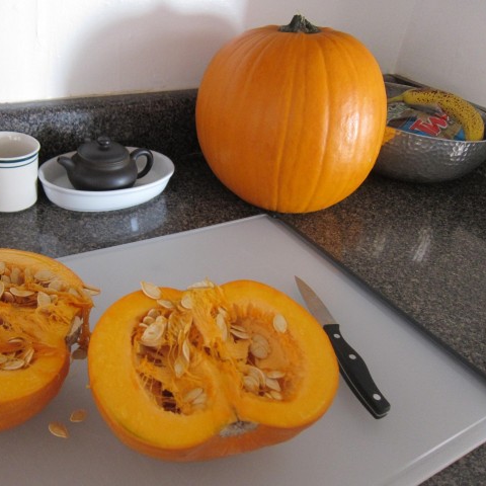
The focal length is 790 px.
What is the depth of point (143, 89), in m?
1.091
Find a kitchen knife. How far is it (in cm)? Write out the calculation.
Pixel: (346, 355)
Opposite edges: (297, 276), (383, 416)
Size in pixels = sqrt((383 - 297)^2 + (416 - 276)^2) = 164 px
Physical size ≈ 16.4 cm
Depth = focal length * physical size / size in pixels = 790 * 16.4 / 164 = 79.0 cm
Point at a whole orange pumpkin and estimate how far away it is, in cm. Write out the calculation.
Pixel: (292, 116)
Opposite edges: (229, 187), (358, 42)
Size in pixels = sqrt((358 - 229)^2 + (187 - 42)^2) = 194 px
Physical size ≈ 23.6 cm
Depth = focal length * physical size / size in pixels = 790 * 23.6 / 194 = 96.1 cm
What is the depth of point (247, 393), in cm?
68.8
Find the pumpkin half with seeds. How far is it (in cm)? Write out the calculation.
Pixel: (210, 370)
Opposite edges: (88, 370), (337, 368)
Size in pixels = sqrt((337 - 88)^2 + (370 - 368)^2) = 249 px
Physical size ≈ 22.2 cm
Depth = focal length * physical size / size in pixels = 790 * 22.2 / 249 = 70.4 cm
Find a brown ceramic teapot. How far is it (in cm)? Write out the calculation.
Pixel: (104, 165)
Opposite edges: (57, 161), (152, 163)
Size in pixels = sqrt((152 - 57)^2 + (163 - 161)^2) = 95 px
Physical size ≈ 11.7 cm
Depth = focal length * physical size / size in pixels = 790 * 11.7 / 95 = 97.3 cm
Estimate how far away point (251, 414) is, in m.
0.672
